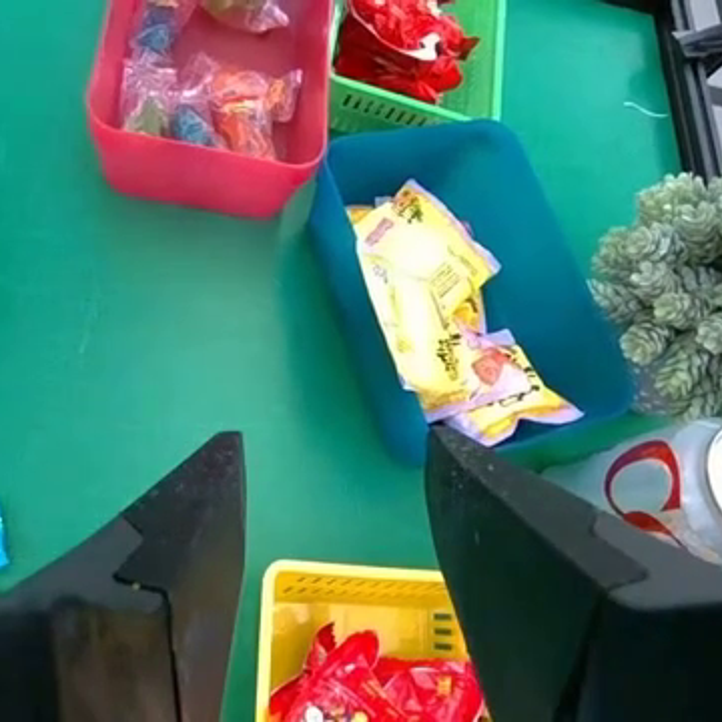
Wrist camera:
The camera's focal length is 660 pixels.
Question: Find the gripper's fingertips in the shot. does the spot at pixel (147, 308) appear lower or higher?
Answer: Higher

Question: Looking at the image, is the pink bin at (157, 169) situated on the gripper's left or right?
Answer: Left

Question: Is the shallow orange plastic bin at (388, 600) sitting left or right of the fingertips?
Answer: Right

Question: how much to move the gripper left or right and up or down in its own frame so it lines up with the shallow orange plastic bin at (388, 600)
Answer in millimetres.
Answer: Right 48 millimetres, down 170 millimetres

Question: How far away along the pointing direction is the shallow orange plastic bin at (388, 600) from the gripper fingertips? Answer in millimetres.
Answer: 167 millimetres

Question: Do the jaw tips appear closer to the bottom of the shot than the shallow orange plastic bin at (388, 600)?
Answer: No

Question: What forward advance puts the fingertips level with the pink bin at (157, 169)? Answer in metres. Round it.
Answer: 0.28 metres

